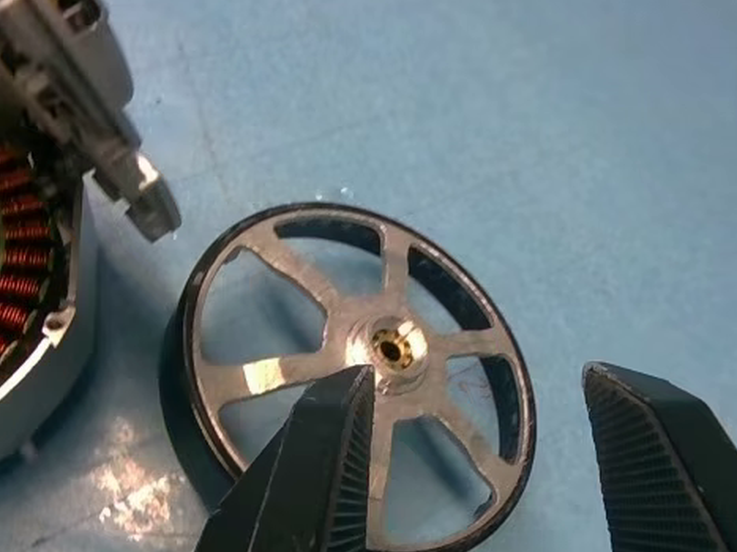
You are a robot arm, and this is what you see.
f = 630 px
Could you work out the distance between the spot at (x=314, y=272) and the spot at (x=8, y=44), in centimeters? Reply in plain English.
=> As the crow flies, the spot at (x=314, y=272) to the spot at (x=8, y=44) is 7.4 centimeters.
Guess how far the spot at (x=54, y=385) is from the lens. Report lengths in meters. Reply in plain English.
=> The spot at (x=54, y=385) has a depth from the camera of 0.123 meters.
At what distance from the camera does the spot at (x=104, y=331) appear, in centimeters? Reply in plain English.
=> The camera is separated from the spot at (x=104, y=331) by 15.3 centimeters.
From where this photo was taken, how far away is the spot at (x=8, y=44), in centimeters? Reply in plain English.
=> Relative to the camera, the spot at (x=8, y=44) sits at a depth of 9.9 centimeters.
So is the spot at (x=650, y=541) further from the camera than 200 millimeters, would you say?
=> nope
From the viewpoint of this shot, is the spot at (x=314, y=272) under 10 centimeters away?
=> nope
